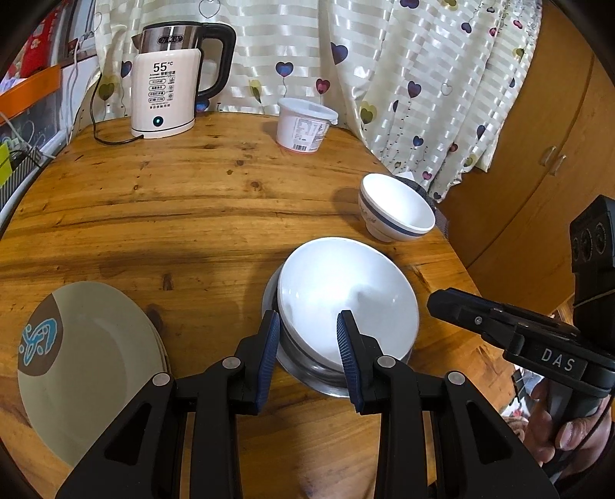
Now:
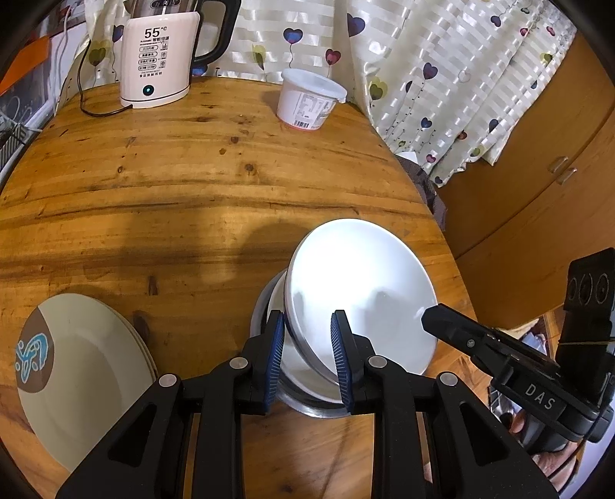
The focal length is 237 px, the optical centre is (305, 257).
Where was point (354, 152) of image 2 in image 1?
[351, 169]
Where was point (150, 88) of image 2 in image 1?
[159, 119]
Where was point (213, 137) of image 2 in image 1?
[221, 161]
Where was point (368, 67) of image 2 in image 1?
[356, 91]
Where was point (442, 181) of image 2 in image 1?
[441, 196]
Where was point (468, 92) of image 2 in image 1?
[452, 104]
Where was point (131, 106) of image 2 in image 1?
[142, 136]
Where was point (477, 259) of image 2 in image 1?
[485, 267]
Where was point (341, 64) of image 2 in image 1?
[331, 92]
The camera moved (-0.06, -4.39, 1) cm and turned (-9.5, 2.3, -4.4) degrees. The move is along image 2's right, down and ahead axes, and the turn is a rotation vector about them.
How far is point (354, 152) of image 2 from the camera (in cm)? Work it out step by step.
Same point in image 1: (351, 169)
Lens distortion: too large to triangulate
Depth by eye ≈ 40.1 cm
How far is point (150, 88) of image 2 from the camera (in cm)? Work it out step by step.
Same point in image 1: (159, 119)
Lens distortion: too large to triangulate
Depth by eye ≈ 25.4 cm
